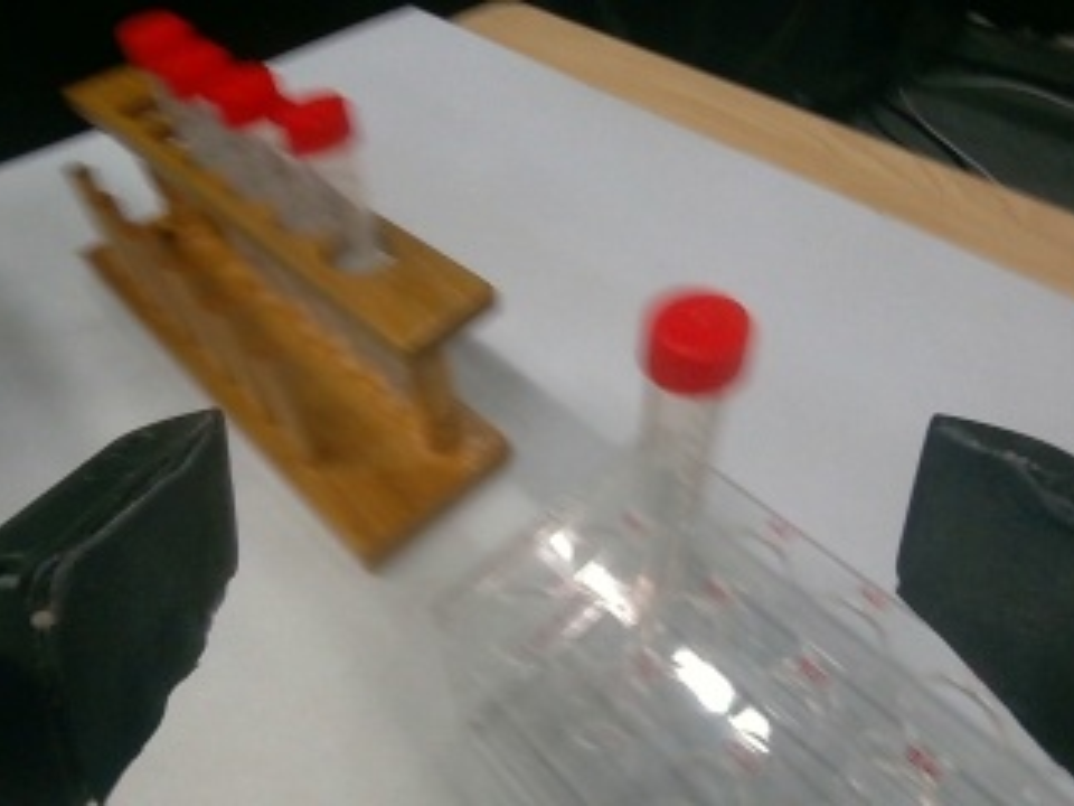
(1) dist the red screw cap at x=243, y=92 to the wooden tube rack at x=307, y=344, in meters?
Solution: Roughly 0.118 meters.
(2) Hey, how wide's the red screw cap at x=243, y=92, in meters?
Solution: Roughly 0.019 meters.
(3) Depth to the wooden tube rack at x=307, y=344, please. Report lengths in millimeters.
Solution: Roughly 306 millimeters.
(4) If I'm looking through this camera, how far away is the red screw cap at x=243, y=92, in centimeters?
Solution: Roughly 20.8 centimeters.
